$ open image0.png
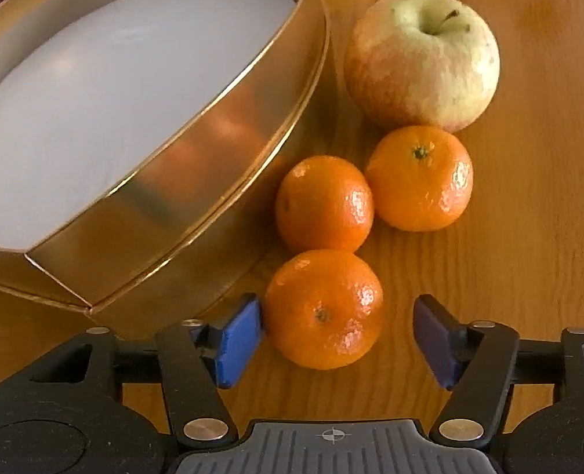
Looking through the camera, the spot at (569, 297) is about 16.2 cm away.
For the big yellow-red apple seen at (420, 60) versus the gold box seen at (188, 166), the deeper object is the big yellow-red apple.
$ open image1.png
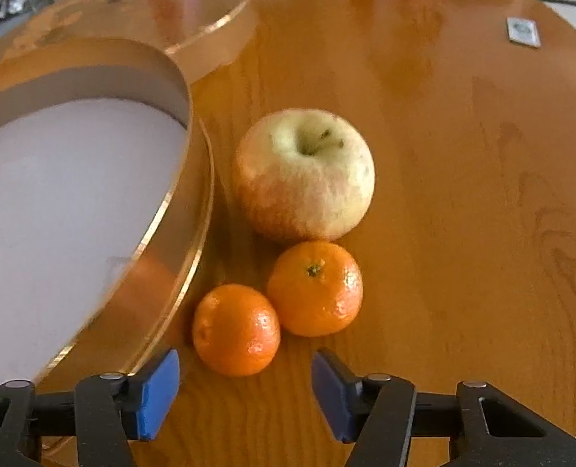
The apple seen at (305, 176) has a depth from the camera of 21.0 cm.
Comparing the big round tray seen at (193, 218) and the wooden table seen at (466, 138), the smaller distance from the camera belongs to the big round tray.
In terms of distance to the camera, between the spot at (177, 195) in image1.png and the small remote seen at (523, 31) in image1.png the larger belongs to the small remote seen at (523, 31) in image1.png.
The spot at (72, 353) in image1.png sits 13.7 cm from the camera.
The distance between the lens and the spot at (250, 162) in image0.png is 17.0 cm.
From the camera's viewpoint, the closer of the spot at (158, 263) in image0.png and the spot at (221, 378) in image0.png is the spot at (221, 378) in image0.png.
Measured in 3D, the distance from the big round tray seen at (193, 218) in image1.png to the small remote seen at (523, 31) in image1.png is 45.0 cm.
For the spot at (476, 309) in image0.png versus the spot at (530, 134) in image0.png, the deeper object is the spot at (530, 134) in image0.png.
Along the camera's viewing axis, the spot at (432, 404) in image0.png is 15.6 cm out.
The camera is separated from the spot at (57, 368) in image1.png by 13.3 cm.
